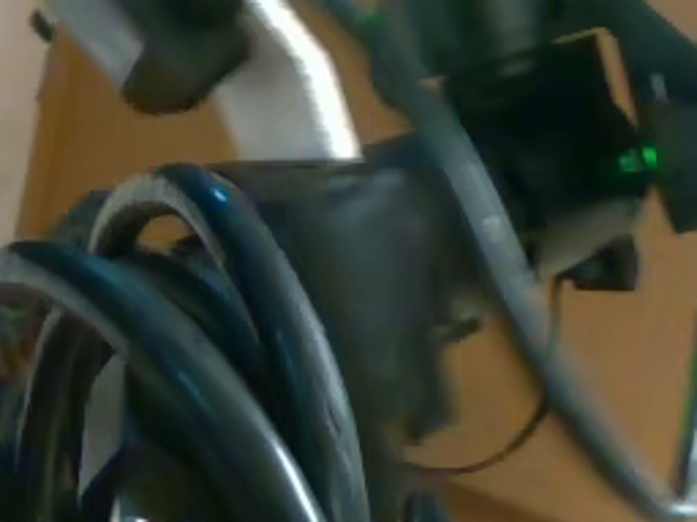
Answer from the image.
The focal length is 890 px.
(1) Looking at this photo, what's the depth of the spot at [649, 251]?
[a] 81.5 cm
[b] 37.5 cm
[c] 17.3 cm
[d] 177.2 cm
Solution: [a]
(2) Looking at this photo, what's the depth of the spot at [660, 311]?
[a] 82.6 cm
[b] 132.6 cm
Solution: [a]
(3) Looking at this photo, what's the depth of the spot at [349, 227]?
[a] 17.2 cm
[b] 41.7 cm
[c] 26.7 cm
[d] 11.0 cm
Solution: [a]
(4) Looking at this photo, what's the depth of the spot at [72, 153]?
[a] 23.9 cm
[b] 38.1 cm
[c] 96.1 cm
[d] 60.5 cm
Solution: [c]
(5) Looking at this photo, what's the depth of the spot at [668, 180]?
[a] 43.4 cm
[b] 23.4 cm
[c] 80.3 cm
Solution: [b]
